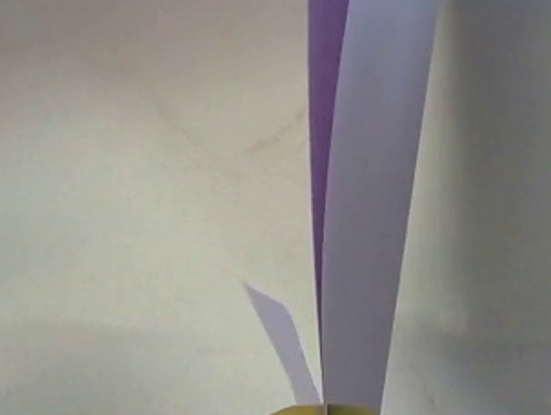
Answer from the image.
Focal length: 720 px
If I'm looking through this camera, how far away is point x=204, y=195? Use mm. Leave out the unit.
245
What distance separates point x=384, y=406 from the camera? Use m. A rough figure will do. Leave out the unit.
0.22
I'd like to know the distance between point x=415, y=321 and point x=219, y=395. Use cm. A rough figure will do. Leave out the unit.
10
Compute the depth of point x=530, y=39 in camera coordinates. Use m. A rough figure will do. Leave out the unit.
0.16
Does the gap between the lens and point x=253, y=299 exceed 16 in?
No
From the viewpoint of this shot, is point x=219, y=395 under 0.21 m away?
No
